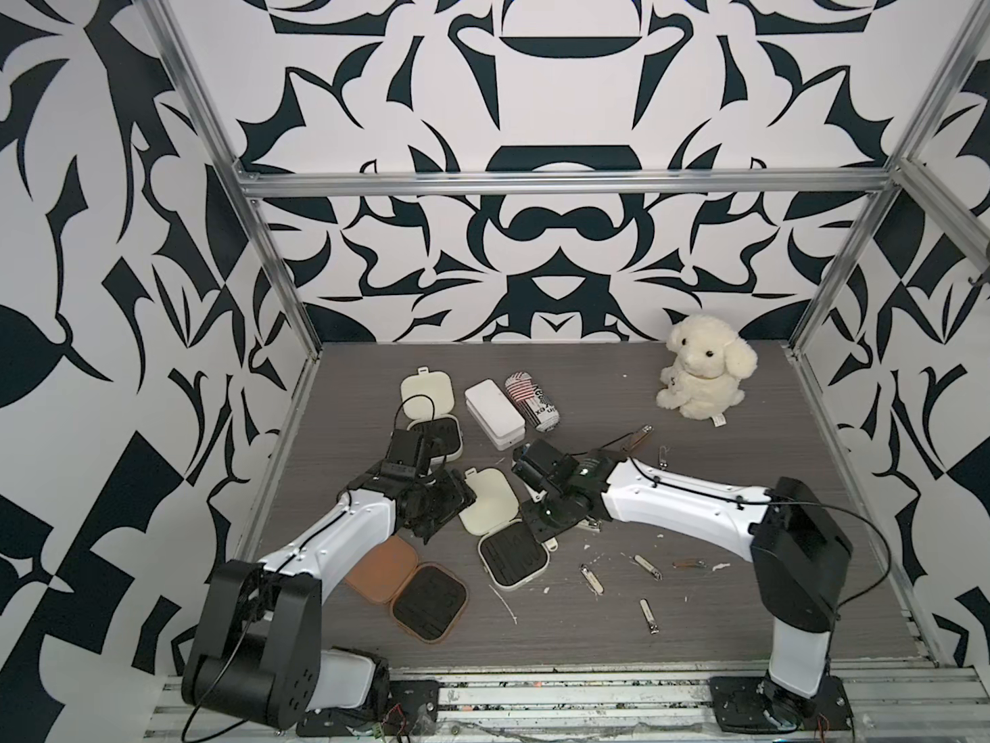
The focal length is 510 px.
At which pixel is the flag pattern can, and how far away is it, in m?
(521, 387), 1.103 m
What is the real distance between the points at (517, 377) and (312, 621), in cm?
73.8
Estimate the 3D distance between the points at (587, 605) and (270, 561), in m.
0.545
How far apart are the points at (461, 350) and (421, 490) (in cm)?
55.9
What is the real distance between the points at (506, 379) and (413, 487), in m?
0.490
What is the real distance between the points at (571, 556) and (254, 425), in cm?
68.2
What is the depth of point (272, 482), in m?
1.056
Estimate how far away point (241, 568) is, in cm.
45.6
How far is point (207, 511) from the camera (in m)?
0.892
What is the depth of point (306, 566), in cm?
47.9
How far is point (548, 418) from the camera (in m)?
1.056
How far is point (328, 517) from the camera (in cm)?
56.2
